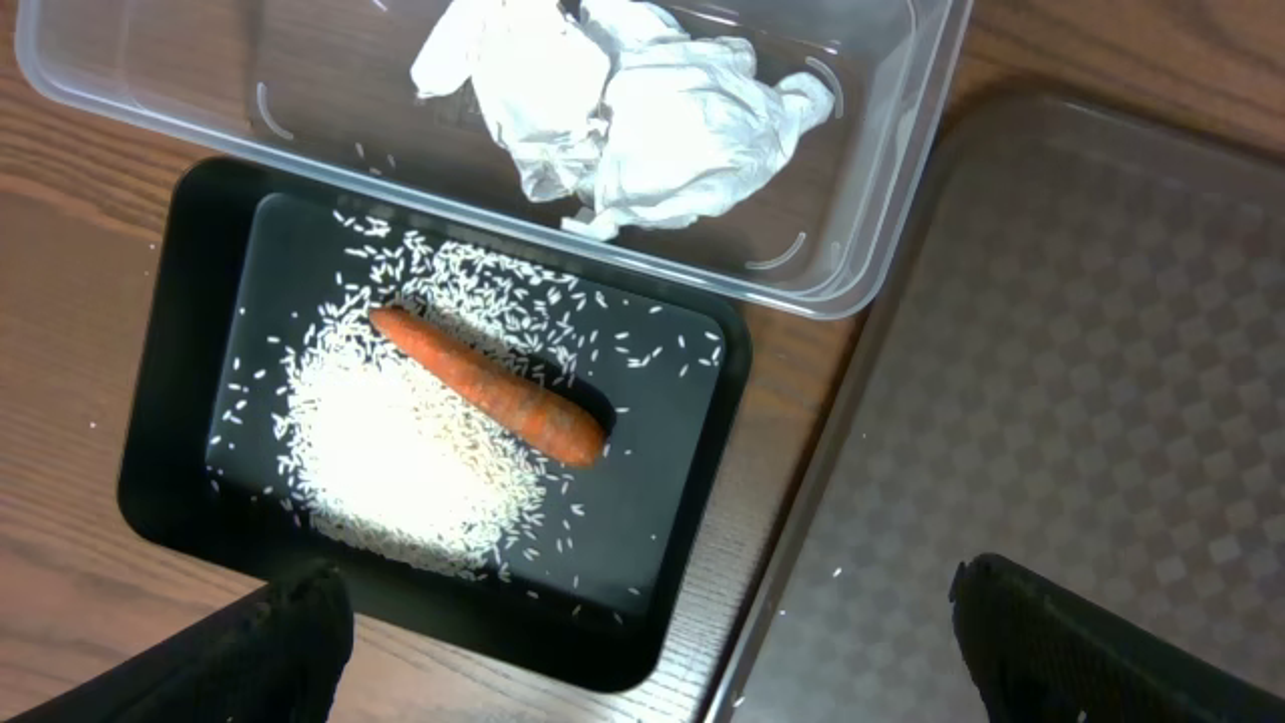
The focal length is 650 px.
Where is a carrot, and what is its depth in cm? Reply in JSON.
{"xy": [533, 412], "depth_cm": 30.0}
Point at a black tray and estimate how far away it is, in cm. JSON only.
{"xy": [255, 239], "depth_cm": 33.3}
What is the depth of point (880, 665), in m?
0.321
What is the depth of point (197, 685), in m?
0.065
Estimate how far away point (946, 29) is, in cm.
21.0
